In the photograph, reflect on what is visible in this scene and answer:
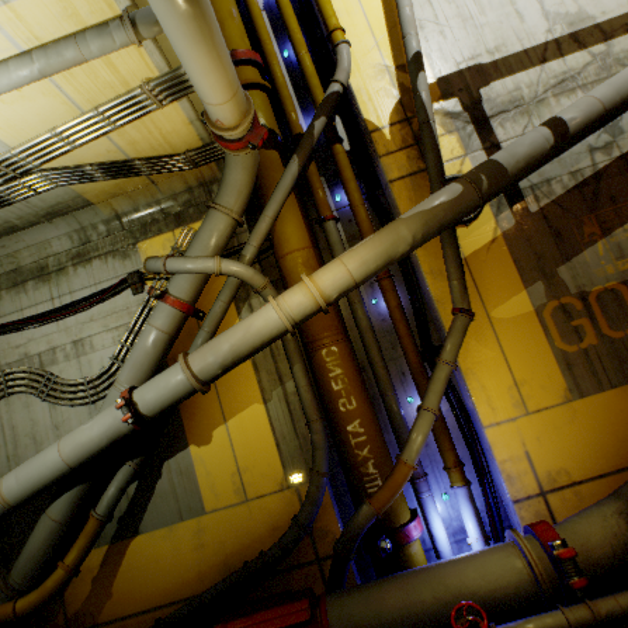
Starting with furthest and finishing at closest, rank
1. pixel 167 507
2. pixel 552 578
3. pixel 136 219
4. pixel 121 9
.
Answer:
pixel 136 219 > pixel 167 507 > pixel 552 578 > pixel 121 9

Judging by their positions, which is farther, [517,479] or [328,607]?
[517,479]

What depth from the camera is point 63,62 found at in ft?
13.6

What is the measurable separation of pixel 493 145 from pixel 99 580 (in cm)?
912

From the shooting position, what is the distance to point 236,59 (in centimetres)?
742

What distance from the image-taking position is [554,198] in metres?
7.08

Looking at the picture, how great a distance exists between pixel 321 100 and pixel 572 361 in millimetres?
5744

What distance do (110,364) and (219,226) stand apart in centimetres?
288

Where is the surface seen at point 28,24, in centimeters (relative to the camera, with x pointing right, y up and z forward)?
(-263, 267, 395)

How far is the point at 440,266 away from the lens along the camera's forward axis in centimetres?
706

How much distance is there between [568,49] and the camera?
291 inches

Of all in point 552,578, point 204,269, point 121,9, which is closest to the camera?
point 121,9

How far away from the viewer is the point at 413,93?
705 cm

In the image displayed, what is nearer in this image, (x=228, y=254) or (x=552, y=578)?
(x=552, y=578)

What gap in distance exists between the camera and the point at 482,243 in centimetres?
706

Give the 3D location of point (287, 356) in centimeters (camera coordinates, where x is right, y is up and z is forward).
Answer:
(-42, -63, 682)

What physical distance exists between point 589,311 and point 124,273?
730 cm

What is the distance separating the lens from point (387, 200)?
7.74m

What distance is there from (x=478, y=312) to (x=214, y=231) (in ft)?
13.7

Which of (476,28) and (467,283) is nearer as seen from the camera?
(467,283)

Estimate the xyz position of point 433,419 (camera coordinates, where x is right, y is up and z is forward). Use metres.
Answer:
(1.62, -1.44, 6.30)

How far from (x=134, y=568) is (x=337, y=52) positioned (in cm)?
871

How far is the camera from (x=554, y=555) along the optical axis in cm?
505
